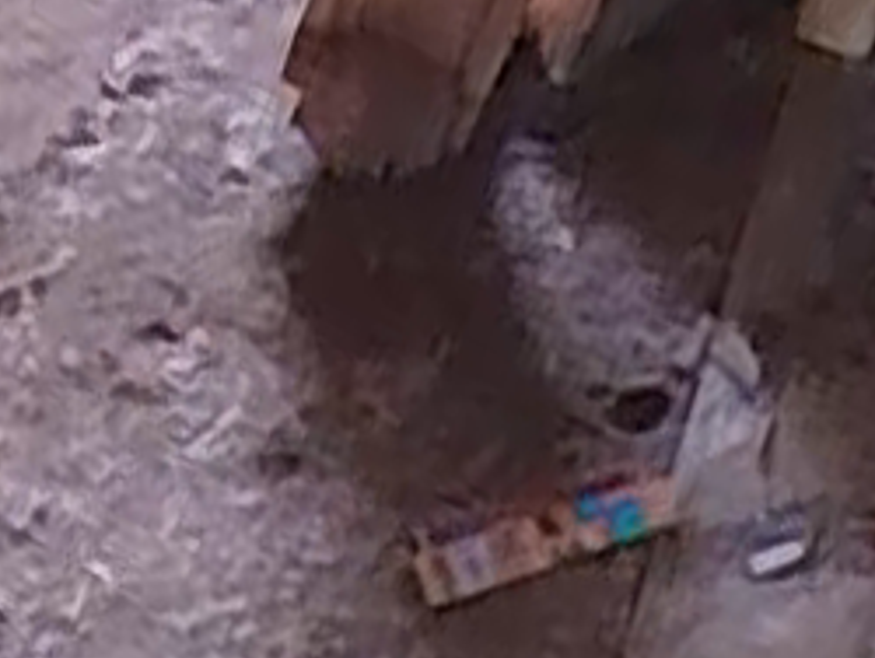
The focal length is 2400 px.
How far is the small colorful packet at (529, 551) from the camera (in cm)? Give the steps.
Opposite edges: (414, 579), (680, 501)
Real span ≈ 11.9 cm
Apparent span = sqrt((680 - 414)^2 + (579 - 501)^2) = 277 px
Depth = focal length * real span / apparent span = 2400 * 11.9 / 277 = 103.1 cm
